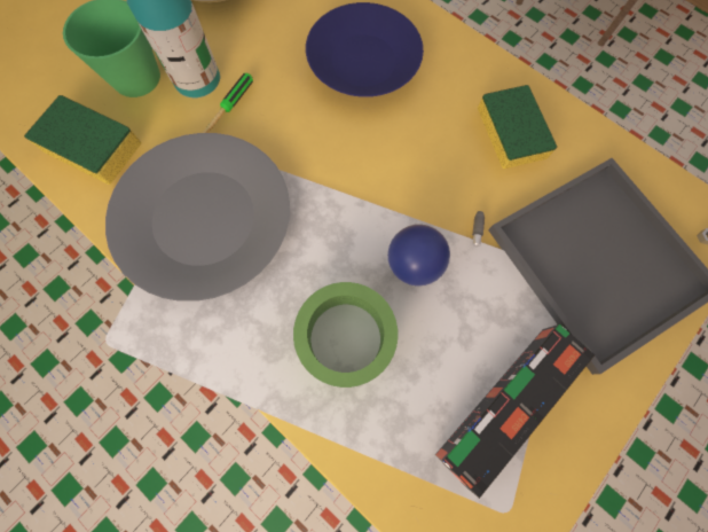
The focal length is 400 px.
how far away is point (629, 252) from the camera in this shot
roughly 47.5 centimetres
Say the depth of the plug at pixel (478, 228).
roughly 46.8 centimetres
What is the depth value of point (331, 205)?
roughly 48.6 centimetres
Compute the depth of the ball at pixel (418, 255) in camera coordinates.
roughly 40.1 centimetres
